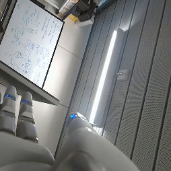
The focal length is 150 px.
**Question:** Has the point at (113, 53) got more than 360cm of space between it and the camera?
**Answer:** no

